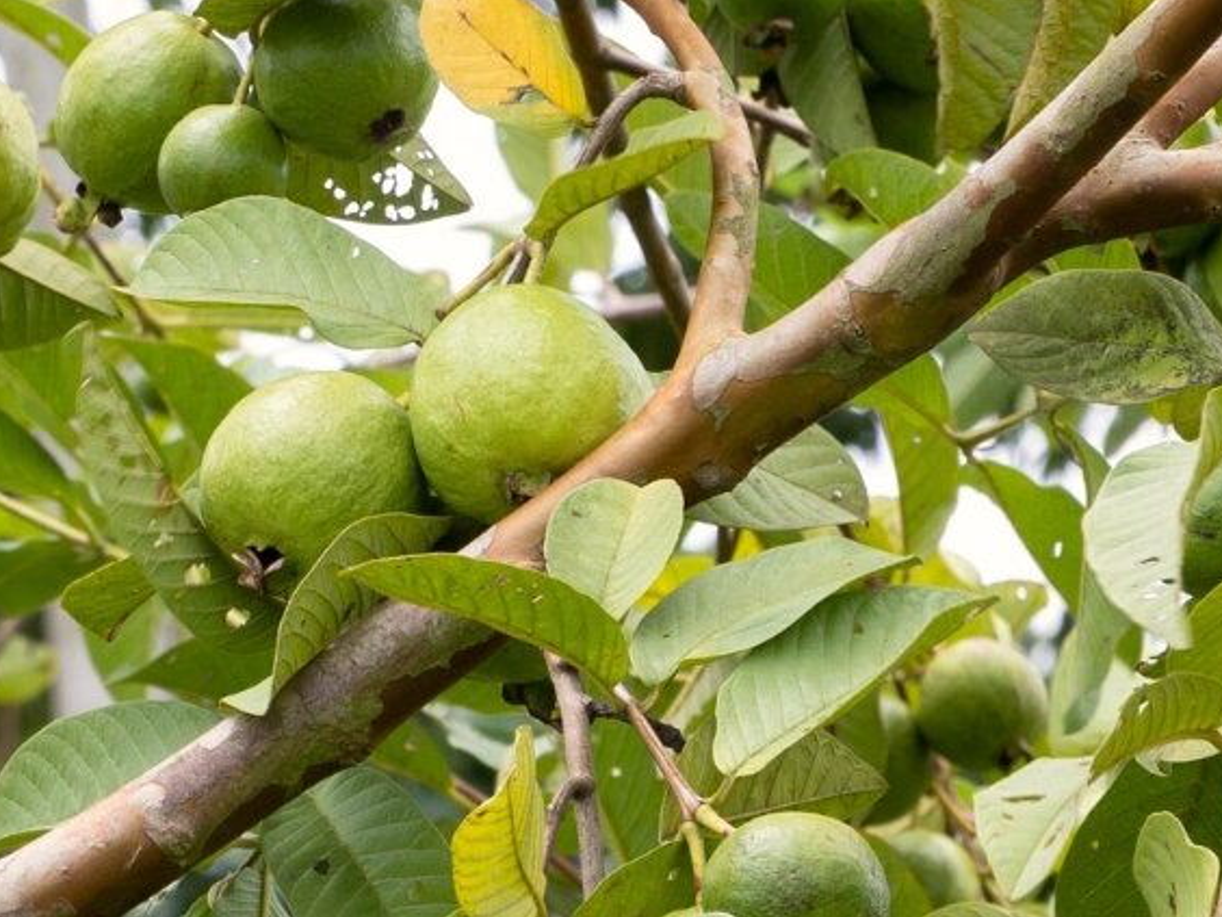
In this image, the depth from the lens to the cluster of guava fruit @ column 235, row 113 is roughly 1.108 meters.
